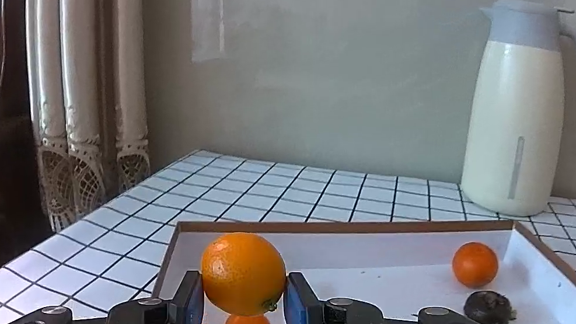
Input: Would the robot find the orange fruit at (243, 274) too wide for its fingers, which open to 0.05 m? True or false?
Output: False
Input: To get the brown-edged white tray at (392, 265) onto the cream thermos jug, is the required image direction down or up?
Output: Up
Input: Does sliding the brown-edged white tray at (392, 265) across to the orange fruit at (243, 274) bring it closer to the camera or take it farther from the camera?
Output: Closer
Input: is the cream thermos jug farther from the camera than the orange fruit at (243, 274) or closer? one word please
Output: Farther
Input: The orange fruit at (243, 274) stays where it is. Does the cream thermos jug need to move up or down in the image to get there?
Output: Down
